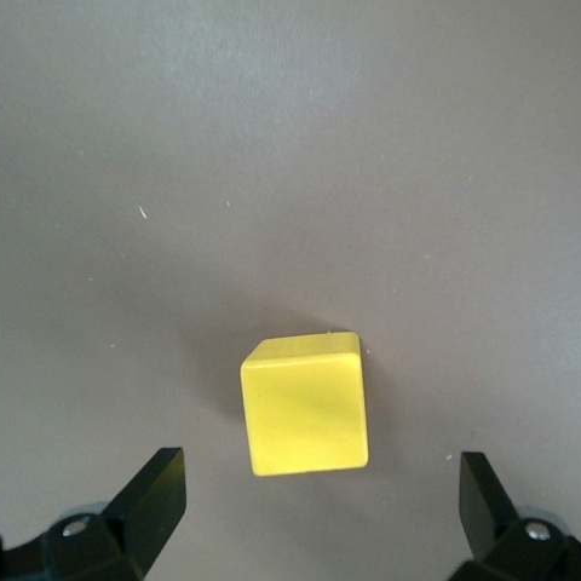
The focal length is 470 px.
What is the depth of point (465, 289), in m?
0.234
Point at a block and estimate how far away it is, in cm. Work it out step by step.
Position in the image: (305, 402)
Endpoints: (245, 409), (364, 398)
Size in the image = sqrt((364 - 245)^2 + (409 - 398)^2) = 120 px
Real size: about 4.6 cm
Distance from the camera = focal length * real size / size in the image = 470 * 4.6 / 120 = 18.0 cm
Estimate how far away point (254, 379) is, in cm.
17.7
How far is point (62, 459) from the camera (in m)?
0.239
